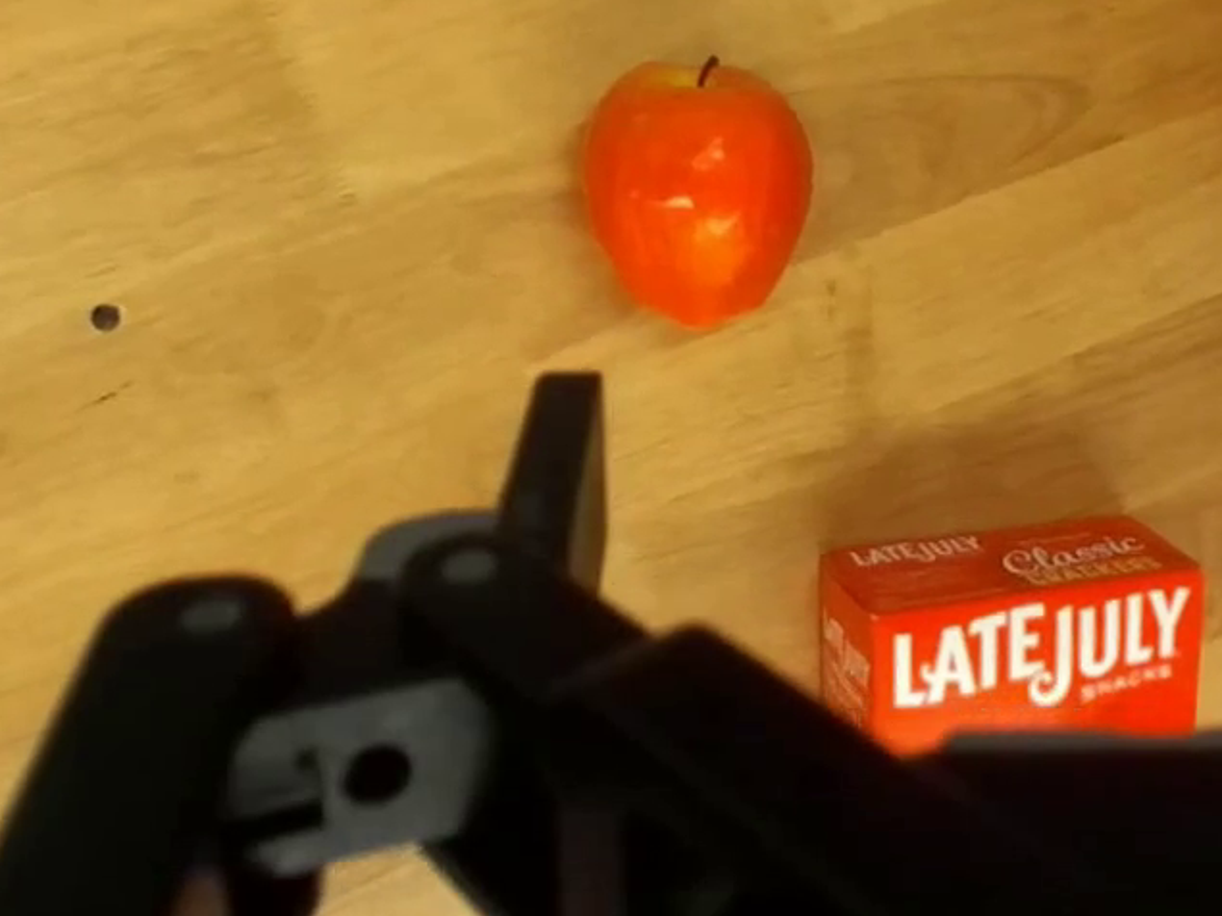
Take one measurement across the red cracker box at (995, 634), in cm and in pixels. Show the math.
Actual span ≈ 14.4 cm
Opposite edges: (822, 647), (1202, 620)
Span in pixels = √((1202 - 822)² + (647 - 620)²) = 381 px
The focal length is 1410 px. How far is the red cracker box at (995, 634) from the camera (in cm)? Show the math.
Distance = focal length × actual span / span in pixels = 1410 × 14.4 / 381 = 53.3 cm
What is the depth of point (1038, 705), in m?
0.53
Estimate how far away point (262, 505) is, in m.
0.49
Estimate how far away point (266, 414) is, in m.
0.48
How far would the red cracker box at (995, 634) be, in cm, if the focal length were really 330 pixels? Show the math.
Distance = focal length × actual span / span in pixels = 330 × 14.4 / 381 = 12.5 cm
